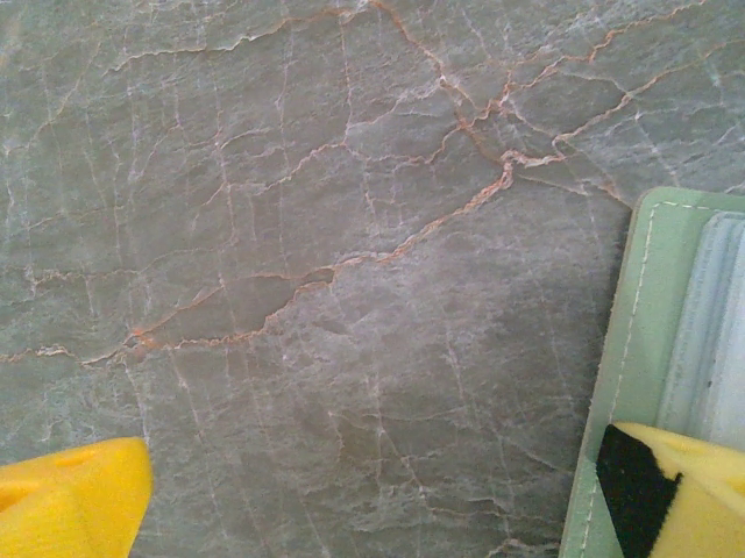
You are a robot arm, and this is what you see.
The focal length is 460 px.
**What translation, sideways and vertical only, points the jaws at the small sage-green soft card holder at (666,247)?**
Right by 65 millimetres; up by 35 millimetres

